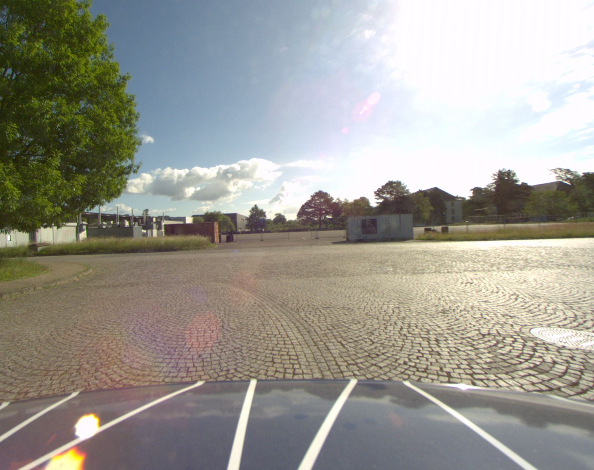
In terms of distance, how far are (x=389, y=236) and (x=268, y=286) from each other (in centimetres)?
2508

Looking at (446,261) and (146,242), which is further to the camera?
(146,242)

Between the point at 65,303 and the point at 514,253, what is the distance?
16677mm

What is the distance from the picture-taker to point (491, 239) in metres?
25.3

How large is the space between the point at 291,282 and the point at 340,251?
989 centimetres

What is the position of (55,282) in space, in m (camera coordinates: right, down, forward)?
(-8.25, 1.64, 9.01)

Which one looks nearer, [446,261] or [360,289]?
[360,289]

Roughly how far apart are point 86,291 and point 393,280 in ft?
29.0

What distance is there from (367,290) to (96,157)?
12.3 m

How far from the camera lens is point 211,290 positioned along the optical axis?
8034 mm

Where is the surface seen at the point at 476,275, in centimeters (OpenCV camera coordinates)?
(498, 114, 935)

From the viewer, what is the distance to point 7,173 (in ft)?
25.1

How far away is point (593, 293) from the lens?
6794 mm

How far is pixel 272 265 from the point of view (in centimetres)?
1253

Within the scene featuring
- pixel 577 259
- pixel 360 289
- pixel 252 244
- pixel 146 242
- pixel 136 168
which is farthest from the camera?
pixel 252 244

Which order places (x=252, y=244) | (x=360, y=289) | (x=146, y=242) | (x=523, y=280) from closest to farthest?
(x=360, y=289), (x=523, y=280), (x=146, y=242), (x=252, y=244)

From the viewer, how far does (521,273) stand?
935cm

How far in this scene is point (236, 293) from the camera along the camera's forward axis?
7508mm

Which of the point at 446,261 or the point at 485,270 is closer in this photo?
the point at 485,270

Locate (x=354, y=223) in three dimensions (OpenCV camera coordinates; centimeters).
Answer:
(548, -113, 3114)

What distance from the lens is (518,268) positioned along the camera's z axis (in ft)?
33.9

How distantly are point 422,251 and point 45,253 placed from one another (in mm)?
31492

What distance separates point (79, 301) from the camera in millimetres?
6680
